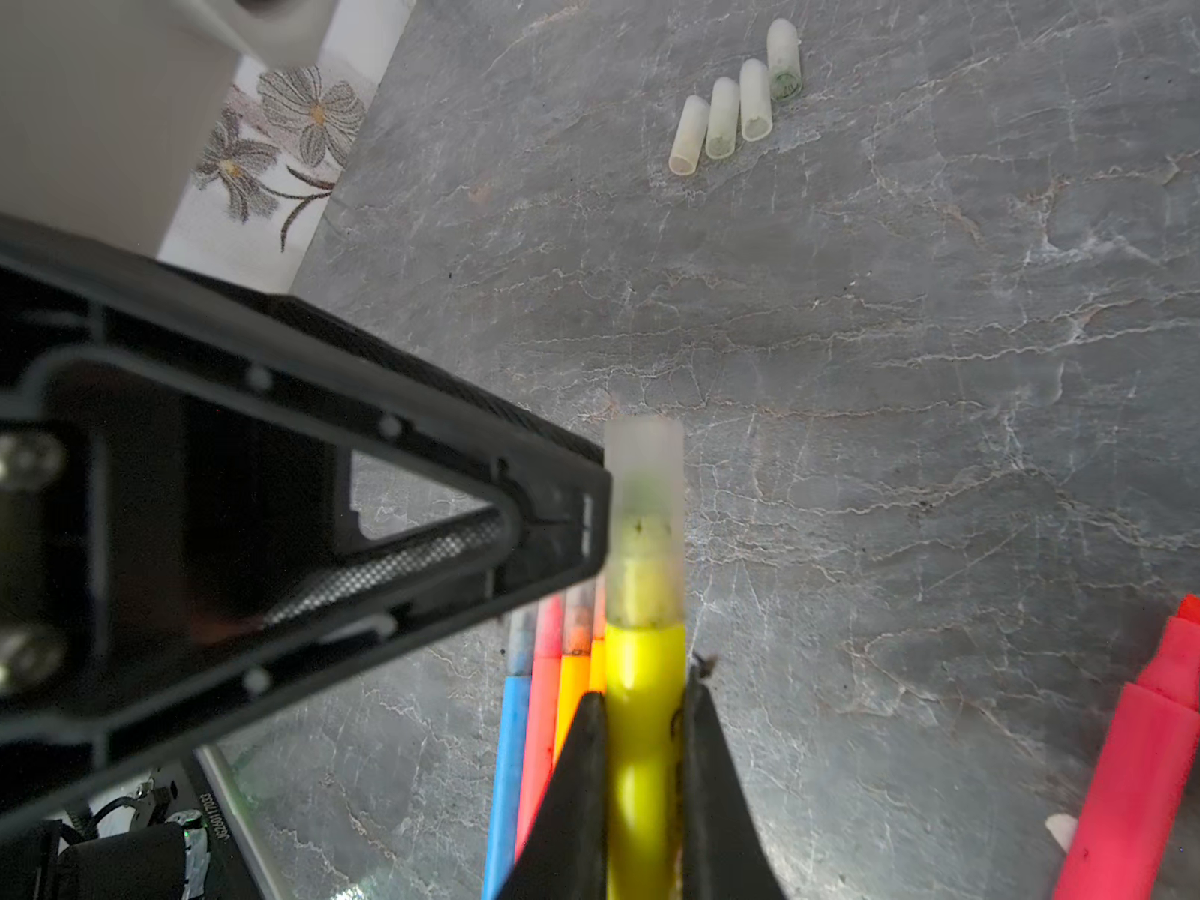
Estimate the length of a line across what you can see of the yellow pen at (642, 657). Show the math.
Real size ≈ 1.4 cm
Edges: (605, 658), (685, 657)
Size in the image = √((685 − 605)² + (658 − 657)²) = 80 px
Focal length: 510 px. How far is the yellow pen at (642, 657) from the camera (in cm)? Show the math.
Distance = focal length × real size / size in the image = 510 × 1.4 / 80 = 8.9 cm
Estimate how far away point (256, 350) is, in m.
0.062
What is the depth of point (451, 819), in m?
0.247
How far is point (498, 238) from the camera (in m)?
0.361
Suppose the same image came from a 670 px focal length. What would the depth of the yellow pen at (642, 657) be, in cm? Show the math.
Distance = focal length × real size / size in the image = 670 × 1.4 / 80 = 11.7 cm
